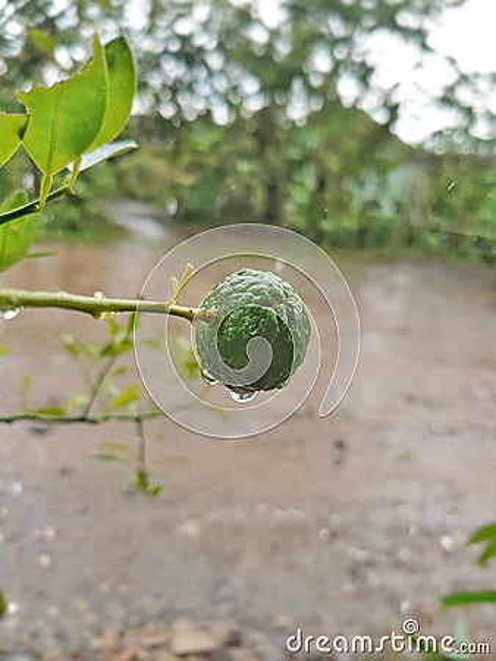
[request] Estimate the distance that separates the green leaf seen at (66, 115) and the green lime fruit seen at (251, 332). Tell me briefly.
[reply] Estimated: 0.108 m.
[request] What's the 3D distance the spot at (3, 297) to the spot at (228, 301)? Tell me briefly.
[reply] 0.078 m or so.
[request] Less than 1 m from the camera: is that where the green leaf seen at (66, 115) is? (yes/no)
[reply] yes
